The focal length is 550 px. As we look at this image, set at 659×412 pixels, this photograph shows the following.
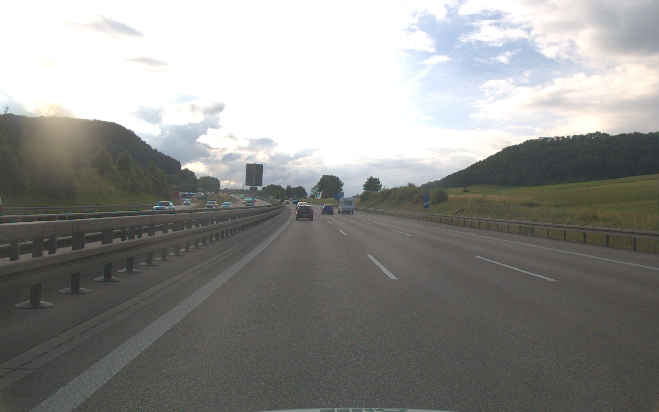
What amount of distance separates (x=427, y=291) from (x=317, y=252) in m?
8.39

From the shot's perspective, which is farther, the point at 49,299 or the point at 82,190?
the point at 82,190

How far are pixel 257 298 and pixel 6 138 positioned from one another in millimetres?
52819

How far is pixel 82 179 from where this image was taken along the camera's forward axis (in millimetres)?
79540

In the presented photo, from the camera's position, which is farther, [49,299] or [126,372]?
[49,299]

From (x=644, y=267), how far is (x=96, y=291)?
13.0 m

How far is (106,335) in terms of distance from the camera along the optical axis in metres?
6.29

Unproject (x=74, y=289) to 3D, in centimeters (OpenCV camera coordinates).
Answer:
(-414, 132, 879)

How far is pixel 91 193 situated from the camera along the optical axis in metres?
74.7

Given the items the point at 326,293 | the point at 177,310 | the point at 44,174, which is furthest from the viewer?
the point at 44,174

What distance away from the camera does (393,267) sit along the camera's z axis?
44.5 feet

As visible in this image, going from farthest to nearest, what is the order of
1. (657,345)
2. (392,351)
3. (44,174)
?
(44,174) → (657,345) → (392,351)

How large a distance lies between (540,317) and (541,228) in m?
27.9

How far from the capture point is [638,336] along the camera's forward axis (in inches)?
263

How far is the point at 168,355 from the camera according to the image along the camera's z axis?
554cm

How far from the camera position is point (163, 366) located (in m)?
5.19

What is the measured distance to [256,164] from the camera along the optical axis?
1673 inches

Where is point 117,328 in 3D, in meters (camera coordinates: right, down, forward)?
(-2.63, 1.45, 6.72)

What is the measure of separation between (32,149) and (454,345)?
66.5 m

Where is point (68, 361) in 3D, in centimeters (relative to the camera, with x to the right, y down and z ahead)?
(-253, 144, 526)

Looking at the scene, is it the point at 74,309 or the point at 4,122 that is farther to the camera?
the point at 4,122

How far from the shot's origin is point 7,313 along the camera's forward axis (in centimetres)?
712

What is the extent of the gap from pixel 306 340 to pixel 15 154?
189 feet
